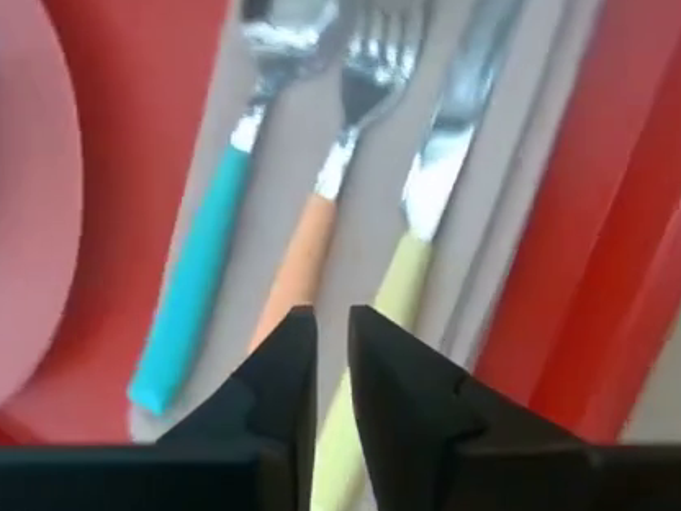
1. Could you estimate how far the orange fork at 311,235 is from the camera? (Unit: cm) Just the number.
18.3
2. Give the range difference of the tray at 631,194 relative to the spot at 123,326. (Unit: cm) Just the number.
-8.0
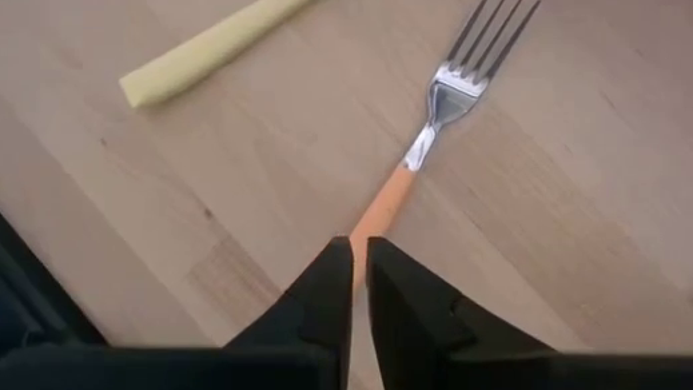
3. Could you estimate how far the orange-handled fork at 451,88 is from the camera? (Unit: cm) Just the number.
20.8
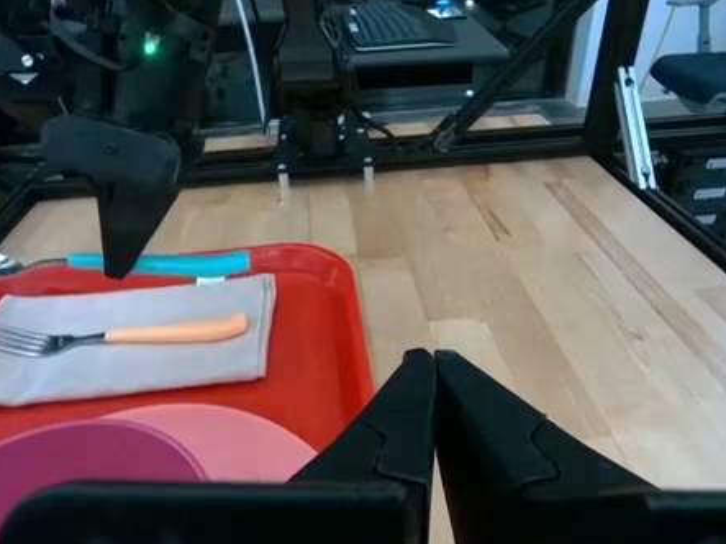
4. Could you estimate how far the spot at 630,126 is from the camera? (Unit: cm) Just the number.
63.2
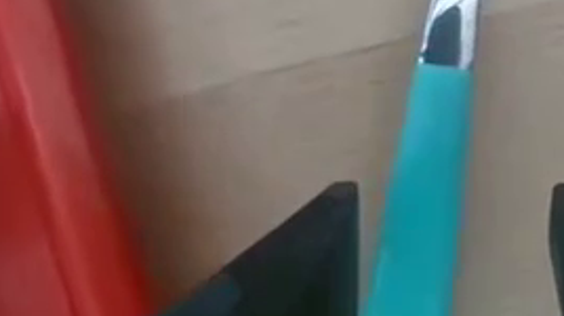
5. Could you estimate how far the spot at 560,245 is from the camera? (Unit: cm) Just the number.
10.3
